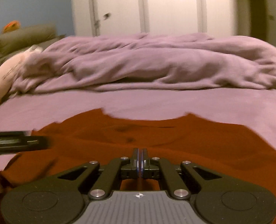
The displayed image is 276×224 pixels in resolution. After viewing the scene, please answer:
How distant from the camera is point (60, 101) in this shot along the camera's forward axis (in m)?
0.411

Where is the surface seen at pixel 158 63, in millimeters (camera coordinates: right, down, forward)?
(60, -146, 404)

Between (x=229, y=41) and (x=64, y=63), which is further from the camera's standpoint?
(x=64, y=63)

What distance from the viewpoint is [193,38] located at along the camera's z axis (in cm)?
89.8

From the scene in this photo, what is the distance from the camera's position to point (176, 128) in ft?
0.763

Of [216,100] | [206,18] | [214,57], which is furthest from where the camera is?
[206,18]

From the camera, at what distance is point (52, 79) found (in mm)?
533

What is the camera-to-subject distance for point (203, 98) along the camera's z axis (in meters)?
0.336

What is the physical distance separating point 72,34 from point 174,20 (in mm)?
1674

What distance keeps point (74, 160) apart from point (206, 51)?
0.477 meters

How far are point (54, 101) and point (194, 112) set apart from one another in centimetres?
42.9

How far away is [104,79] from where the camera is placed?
0.448 m

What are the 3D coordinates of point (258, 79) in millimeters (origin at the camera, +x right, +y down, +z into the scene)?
(425, -121, 355)

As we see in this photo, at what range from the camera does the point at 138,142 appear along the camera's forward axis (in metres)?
0.214

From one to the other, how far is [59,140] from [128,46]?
0.580 meters

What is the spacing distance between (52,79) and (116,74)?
31.9 cm

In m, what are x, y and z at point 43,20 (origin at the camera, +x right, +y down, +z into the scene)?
(-1.327, -1.321, 1.346)

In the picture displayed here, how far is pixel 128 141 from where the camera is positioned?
216 millimetres

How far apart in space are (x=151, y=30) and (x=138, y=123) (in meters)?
1.914

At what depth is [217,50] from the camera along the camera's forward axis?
0.439 meters

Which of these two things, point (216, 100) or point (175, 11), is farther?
point (175, 11)

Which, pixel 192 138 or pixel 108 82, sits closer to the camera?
pixel 192 138

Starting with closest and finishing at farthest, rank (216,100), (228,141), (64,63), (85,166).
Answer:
(85,166) < (228,141) < (216,100) < (64,63)
